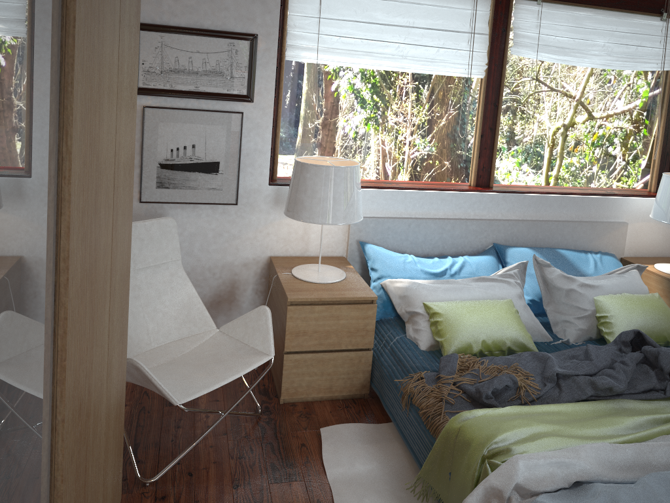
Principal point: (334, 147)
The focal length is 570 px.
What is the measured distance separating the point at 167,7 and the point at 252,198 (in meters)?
1.09

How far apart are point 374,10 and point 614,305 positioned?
202 centimetres

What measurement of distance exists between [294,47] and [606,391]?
2.17 m

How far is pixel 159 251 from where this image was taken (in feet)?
8.71

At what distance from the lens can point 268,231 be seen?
3162 mm

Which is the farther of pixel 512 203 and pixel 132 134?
pixel 512 203

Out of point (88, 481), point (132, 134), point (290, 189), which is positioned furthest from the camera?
point (290, 189)

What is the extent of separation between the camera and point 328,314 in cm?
263

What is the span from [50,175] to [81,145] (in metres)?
0.12

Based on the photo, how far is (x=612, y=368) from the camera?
7.63ft

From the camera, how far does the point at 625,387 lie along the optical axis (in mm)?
2210

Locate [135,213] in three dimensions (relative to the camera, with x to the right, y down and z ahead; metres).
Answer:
(-1.04, 0.34, 2.98)

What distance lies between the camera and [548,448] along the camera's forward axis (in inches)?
71.5

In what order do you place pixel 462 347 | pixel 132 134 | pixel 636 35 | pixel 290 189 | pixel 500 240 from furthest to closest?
pixel 636 35 → pixel 500 240 → pixel 290 189 → pixel 462 347 → pixel 132 134

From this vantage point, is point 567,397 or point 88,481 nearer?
point 88,481

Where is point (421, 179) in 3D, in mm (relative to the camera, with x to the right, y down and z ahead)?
(527, 196, 3498)

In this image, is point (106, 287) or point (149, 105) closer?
point (106, 287)

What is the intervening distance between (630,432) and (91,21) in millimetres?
2168

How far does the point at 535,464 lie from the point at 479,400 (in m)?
0.47

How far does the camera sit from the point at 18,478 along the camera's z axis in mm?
597

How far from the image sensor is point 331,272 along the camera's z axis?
2925 mm

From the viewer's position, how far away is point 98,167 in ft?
3.08

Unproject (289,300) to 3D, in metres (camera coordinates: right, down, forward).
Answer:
(-0.21, 0.69, 2.58)
